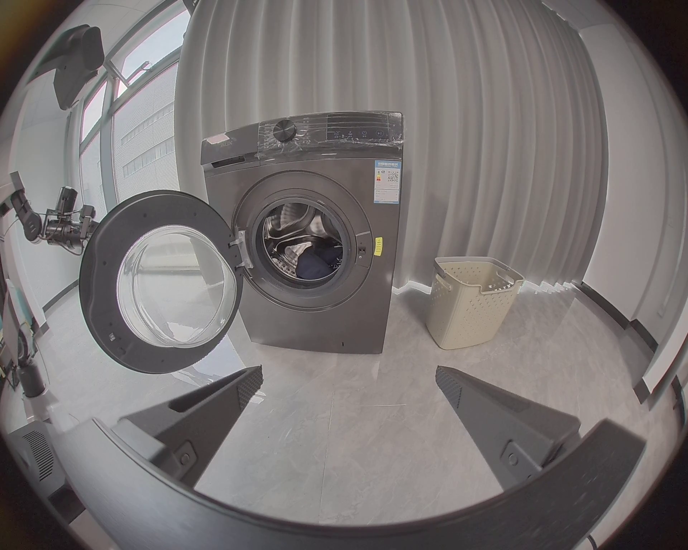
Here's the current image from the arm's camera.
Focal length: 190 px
Estimate depth: the surface at (282, 392).
(A) 1114mm
(B) 2120mm
(C) 585mm
Answer: (C)
Estimate depth: the surface at (452, 286).
(A) 381mm
(B) 231mm
(C) 631mm
Answer: (C)
Estimate depth: the surface at (463, 207).
(A) 293mm
(B) 432mm
(C) 637mm
(D) 939mm
Answer: (D)
Estimate depth: the surface at (341, 381).
(A) 633mm
(B) 393mm
Answer: (A)
Estimate depth: the surface at (383, 258).
(A) 531mm
(B) 1138mm
Answer: (A)
